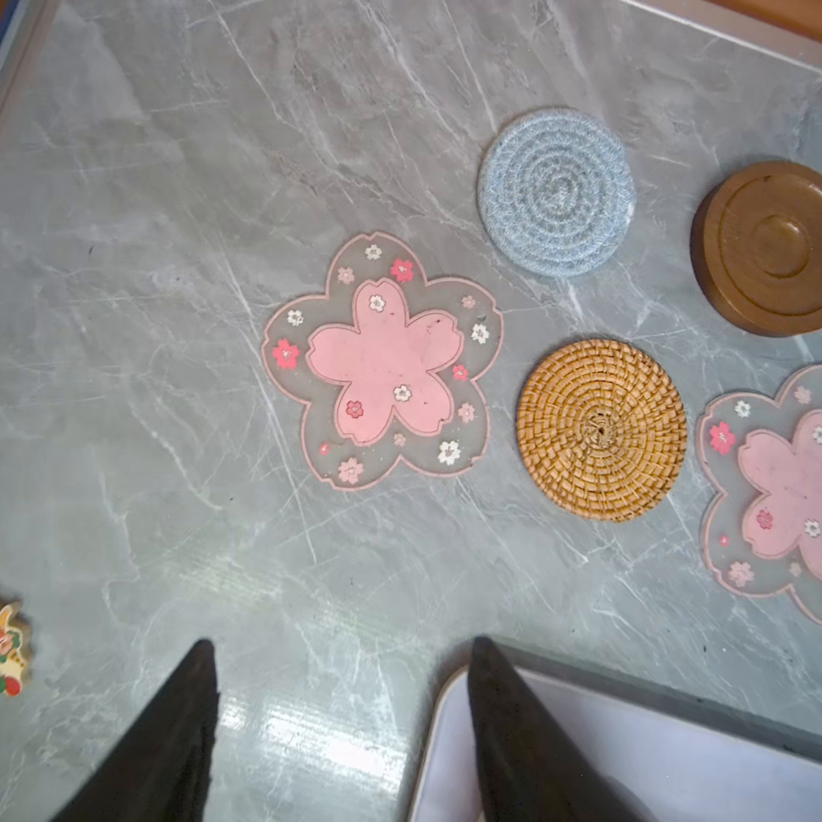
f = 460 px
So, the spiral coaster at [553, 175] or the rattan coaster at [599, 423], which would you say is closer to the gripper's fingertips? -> The rattan coaster
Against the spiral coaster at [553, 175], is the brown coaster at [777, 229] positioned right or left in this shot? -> Right
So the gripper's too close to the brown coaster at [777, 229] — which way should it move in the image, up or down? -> Down
